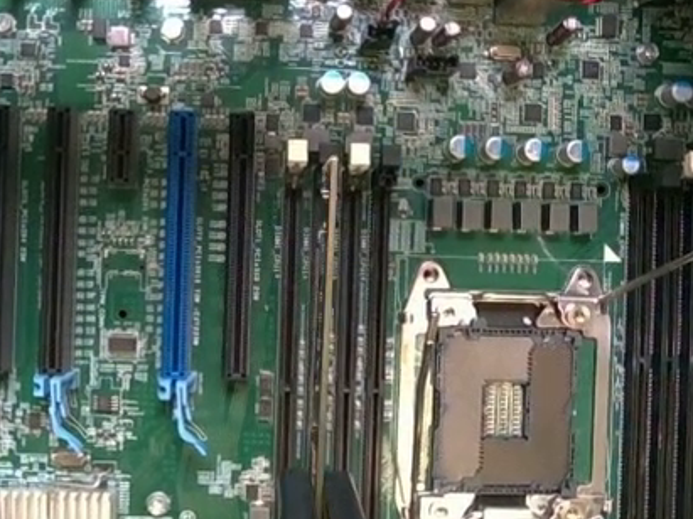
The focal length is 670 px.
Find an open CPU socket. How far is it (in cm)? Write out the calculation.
Pixel: (496, 405)
Opposite edges: (397, 408), (608, 416)
Span in pixels = √((608 - 397)² + (416 - 408)²) = 211 px
True span ≈ 7.7 cm
Distance = focal length · true span / span in pixels = 670 · 7.7 / 211 = 24.5 cm
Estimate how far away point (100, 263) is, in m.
0.231
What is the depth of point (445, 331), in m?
0.235
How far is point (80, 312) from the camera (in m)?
0.231
